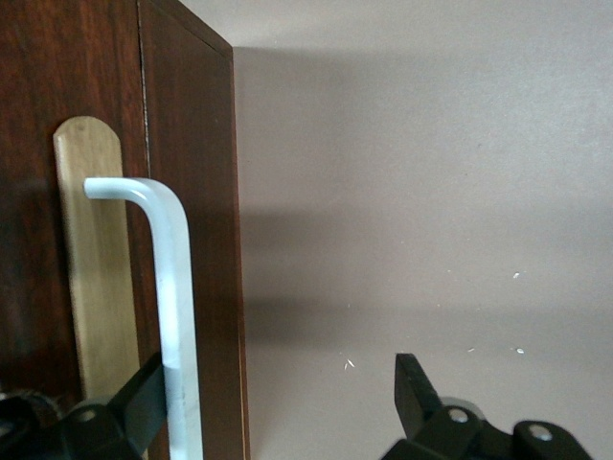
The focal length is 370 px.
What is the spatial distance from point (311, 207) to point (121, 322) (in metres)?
0.158

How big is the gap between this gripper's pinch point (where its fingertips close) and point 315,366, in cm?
13.7

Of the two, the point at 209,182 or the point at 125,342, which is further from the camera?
the point at 209,182

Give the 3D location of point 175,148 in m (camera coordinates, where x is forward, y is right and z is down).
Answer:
(0.196, -0.071, -0.046)

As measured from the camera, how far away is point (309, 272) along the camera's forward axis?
0.283m

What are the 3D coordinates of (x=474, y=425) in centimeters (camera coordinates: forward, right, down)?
(10.1, 4.5, 5.3)

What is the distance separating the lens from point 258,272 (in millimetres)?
291

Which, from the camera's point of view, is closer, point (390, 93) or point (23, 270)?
point (23, 270)

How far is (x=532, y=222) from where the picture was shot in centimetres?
24.7

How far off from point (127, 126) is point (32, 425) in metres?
0.114

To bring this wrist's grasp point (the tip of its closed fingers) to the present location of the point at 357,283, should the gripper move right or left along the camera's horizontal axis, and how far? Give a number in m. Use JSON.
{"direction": "right", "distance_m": 0.046}

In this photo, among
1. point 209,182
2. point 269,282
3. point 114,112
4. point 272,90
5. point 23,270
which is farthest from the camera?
point 269,282

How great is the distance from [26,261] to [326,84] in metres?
0.209

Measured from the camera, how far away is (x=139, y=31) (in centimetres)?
16.4

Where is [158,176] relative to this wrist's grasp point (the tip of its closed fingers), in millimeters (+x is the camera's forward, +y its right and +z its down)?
(16, -63, -90)

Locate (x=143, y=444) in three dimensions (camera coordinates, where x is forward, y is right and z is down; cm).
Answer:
(12.3, -5.5, 7.0)

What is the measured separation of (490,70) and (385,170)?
0.298ft

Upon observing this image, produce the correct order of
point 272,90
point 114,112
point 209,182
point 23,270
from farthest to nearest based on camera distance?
point 272,90, point 209,182, point 114,112, point 23,270

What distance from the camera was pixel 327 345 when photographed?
0.289m

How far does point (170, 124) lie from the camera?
190 millimetres

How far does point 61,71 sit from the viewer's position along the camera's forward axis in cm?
12.5

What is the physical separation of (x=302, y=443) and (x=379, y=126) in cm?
26.0

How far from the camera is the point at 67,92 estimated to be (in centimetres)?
12.7

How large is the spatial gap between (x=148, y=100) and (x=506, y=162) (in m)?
0.218

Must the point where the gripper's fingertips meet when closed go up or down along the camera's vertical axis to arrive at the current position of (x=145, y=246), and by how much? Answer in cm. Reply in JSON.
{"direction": "up", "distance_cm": 5.6}

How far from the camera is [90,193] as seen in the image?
0.427 feet
